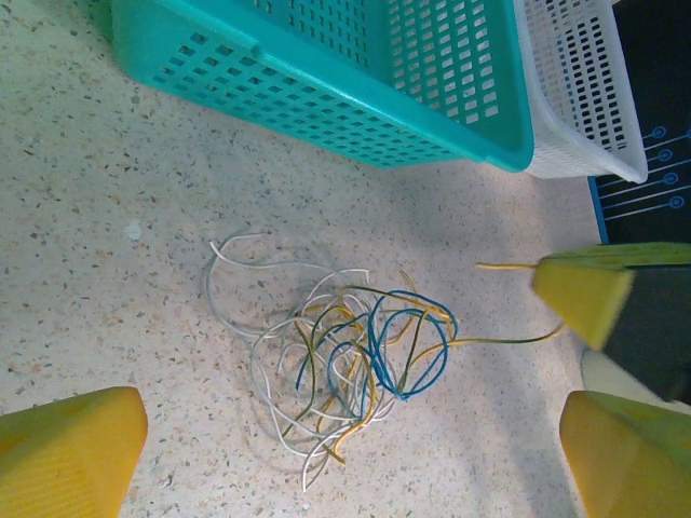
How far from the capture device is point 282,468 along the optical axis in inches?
9.03

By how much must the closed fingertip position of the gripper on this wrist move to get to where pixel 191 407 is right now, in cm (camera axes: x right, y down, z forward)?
(-7.7, 3.9, 11.2)

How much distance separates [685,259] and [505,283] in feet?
0.854

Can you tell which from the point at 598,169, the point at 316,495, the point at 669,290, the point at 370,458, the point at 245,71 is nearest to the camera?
the point at 669,290

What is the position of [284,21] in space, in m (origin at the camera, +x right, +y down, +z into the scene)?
(-0.043, -0.166, 0.291)

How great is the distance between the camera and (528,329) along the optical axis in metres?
0.432

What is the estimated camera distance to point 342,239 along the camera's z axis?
0.292 metres

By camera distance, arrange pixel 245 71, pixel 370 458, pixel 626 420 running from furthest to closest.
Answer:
pixel 370 458
pixel 245 71
pixel 626 420

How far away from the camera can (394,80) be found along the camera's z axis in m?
0.338

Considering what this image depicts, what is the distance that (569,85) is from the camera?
512 millimetres

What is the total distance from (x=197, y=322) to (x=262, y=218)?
73 millimetres

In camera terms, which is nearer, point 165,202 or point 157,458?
point 157,458

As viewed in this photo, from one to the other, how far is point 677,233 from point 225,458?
0.688 metres

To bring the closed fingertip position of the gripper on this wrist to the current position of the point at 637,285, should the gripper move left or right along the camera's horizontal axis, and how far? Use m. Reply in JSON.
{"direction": "right", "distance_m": 0.109}

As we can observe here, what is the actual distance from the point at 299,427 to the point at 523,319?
283 mm

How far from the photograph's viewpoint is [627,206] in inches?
25.82

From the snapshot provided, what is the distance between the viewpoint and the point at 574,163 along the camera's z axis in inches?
15.44

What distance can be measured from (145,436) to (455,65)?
1.002 feet

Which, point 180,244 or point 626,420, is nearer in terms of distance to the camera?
point 626,420

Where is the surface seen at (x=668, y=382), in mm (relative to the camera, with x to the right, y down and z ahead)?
(126, 48, 162)

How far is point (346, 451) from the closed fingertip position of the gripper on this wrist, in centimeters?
18.6

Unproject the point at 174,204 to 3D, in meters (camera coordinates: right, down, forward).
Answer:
(-0.090, -0.028, 0.220)

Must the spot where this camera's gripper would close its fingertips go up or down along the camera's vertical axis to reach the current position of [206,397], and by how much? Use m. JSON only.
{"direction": "down", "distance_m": 0.036}

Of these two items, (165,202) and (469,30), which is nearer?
(165,202)

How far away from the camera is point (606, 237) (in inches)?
26.34

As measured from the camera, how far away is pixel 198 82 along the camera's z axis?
20.5 centimetres

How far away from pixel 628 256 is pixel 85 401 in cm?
19.8
